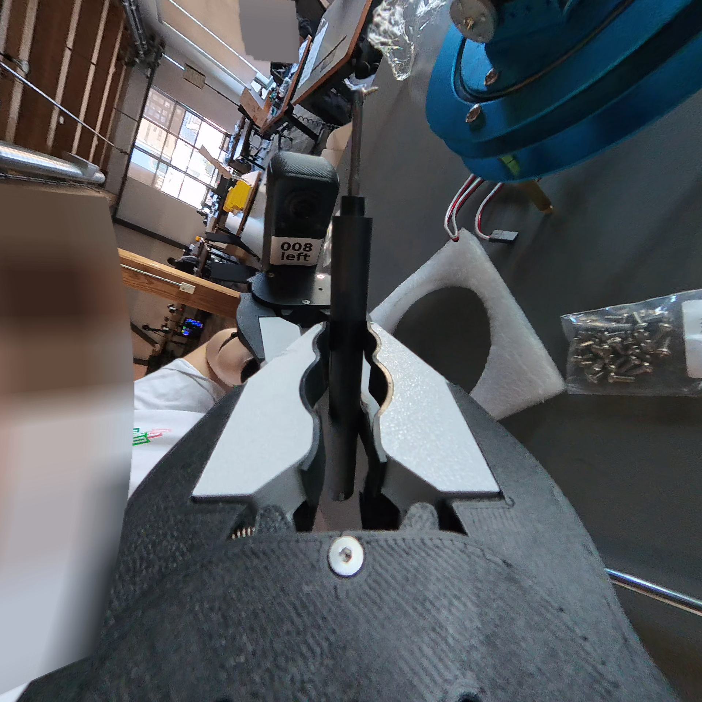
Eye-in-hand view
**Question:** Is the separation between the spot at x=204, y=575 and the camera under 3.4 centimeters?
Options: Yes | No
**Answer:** No

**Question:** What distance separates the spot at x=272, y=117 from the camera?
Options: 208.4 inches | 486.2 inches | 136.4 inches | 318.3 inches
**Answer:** 136.4 inches

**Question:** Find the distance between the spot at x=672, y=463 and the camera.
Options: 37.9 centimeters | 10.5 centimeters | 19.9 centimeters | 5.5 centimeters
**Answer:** 10.5 centimeters

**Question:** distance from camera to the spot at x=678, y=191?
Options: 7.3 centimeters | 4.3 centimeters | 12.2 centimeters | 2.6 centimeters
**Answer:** 12.2 centimeters

